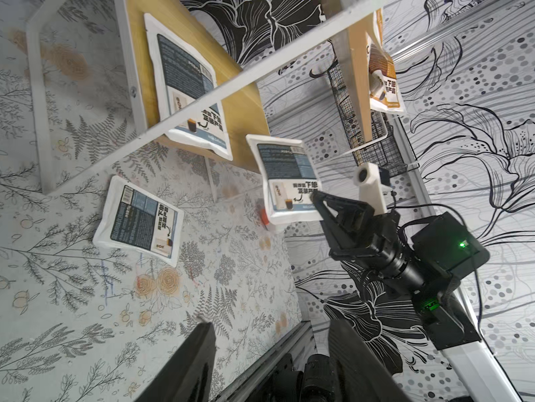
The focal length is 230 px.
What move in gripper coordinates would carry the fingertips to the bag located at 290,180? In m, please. right: 0.029 m, down: 0.024 m, forward: 0.219 m
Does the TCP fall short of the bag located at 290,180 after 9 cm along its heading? yep
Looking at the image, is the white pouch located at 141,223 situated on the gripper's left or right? left
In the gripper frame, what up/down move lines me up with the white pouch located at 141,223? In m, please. down: 0.084 m
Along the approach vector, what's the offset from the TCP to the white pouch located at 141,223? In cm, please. 21.4 cm
